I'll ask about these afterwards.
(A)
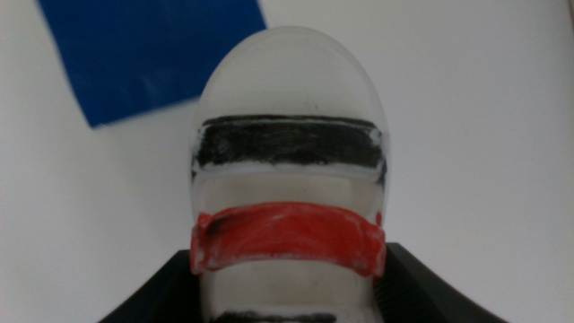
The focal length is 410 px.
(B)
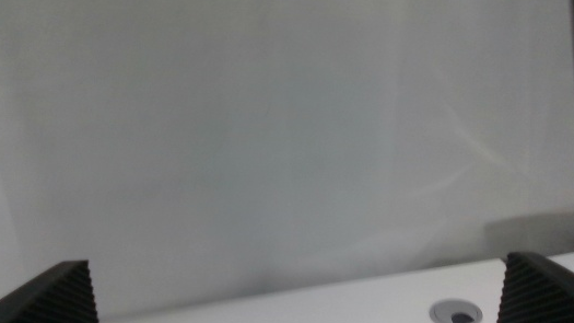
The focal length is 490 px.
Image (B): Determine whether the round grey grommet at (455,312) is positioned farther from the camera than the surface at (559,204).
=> No
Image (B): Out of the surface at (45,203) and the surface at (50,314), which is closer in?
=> The surface at (50,314)
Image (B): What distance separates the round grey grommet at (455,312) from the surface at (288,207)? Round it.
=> 9 in
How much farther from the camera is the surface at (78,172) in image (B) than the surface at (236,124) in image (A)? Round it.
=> 19 in
